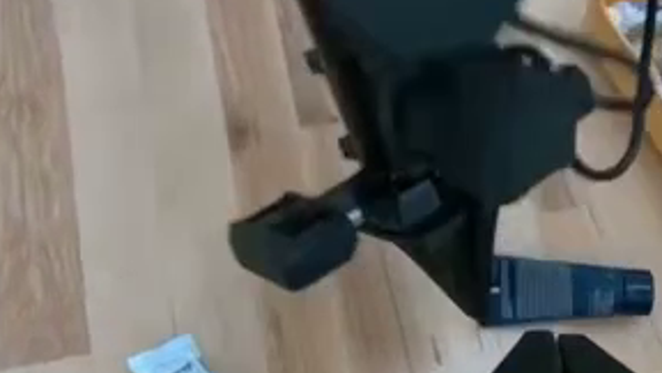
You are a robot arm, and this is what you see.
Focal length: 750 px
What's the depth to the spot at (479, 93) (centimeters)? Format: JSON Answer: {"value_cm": 27.2}
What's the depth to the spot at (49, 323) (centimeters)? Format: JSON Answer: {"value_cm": 43.4}
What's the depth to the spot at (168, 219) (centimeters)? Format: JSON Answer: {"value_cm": 46.0}
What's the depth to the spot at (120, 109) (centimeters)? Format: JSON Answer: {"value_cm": 49.0}
